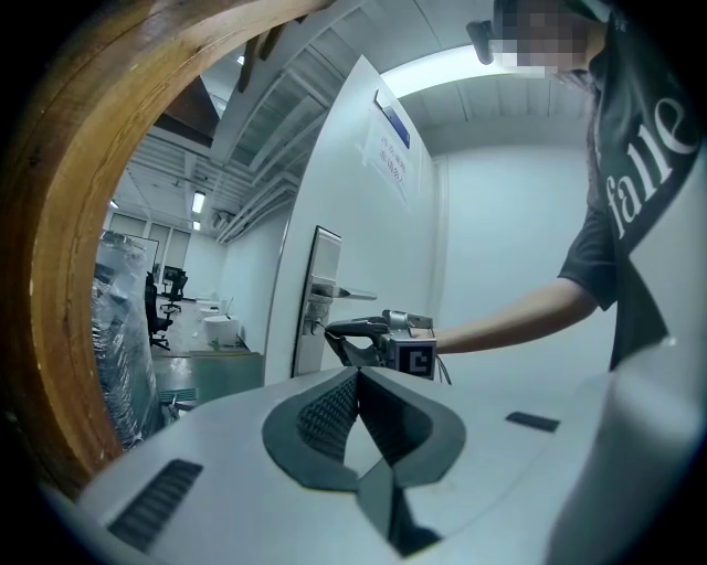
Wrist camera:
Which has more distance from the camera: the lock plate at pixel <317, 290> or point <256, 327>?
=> point <256, 327>
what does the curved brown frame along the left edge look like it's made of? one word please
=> wood
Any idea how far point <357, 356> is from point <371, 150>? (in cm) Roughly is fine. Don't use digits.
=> fifty-nine centimetres
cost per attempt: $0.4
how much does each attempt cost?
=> each attempt costs $0.4.
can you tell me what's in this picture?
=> a fisheye view past a dark gripper shows a person in a dark printed t-shirt holding another gripper device up to the handle of an open white door, with an office-like room in the background.
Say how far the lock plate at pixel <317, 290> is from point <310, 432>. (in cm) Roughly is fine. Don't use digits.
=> twenty-nine centimetres
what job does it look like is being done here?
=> someone seems to be using a hand-held gripper to work on the door's handle or lock.
